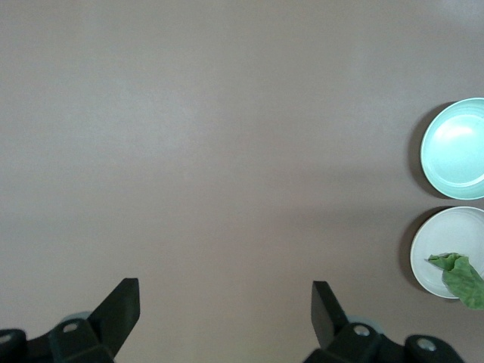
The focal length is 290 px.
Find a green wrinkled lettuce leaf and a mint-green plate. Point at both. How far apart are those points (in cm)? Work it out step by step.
Green wrinkled lettuce leaf: at (461, 277), depth: about 60.1 cm
Mint-green plate: at (452, 143), depth: about 58.2 cm
Gap across the image: about 27.8 cm
Depth gap = 60.1 - 58.2 = 1.9 cm
Distance = sqrt(gap across the image^2 + depth gap^2) = sqrt(27.8^2 + 1.9^2) = 27.9 cm
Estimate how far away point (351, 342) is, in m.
0.098
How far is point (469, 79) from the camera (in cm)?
57.2
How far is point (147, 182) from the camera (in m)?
0.600
